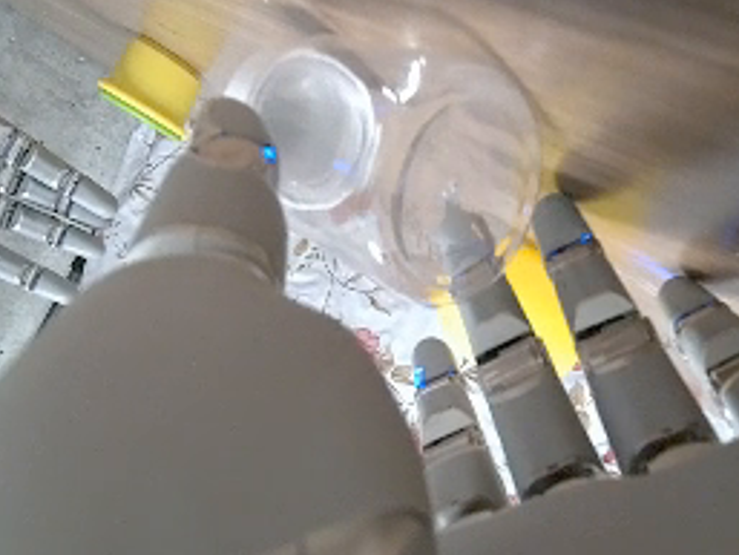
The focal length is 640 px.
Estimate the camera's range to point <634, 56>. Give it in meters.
I'd say 0.09 meters.
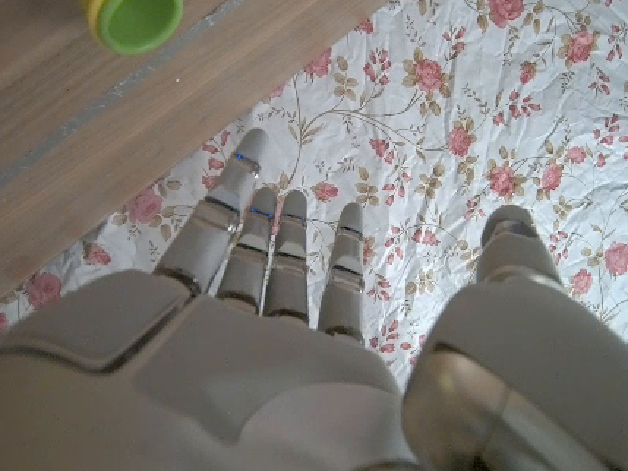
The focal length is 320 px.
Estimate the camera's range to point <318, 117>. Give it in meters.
I'd say 0.58 meters.
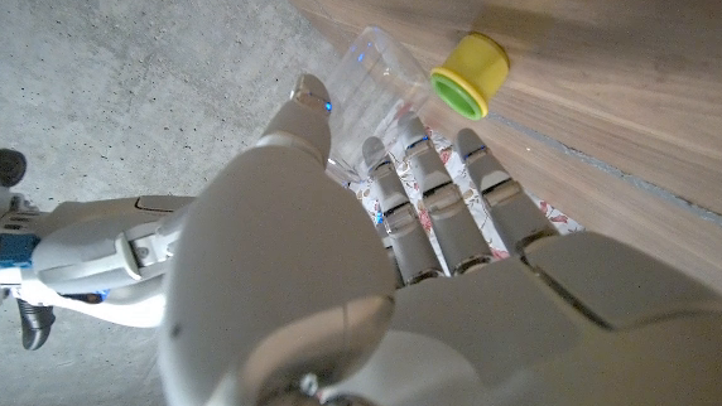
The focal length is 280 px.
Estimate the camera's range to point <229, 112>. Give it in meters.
I'd say 0.72 meters.
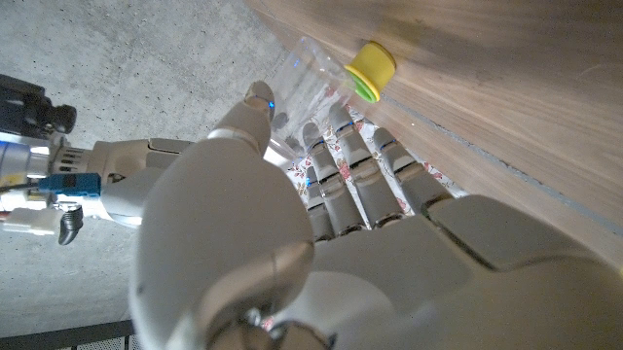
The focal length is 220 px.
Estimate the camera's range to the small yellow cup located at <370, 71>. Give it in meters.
I'd say 0.23 meters.
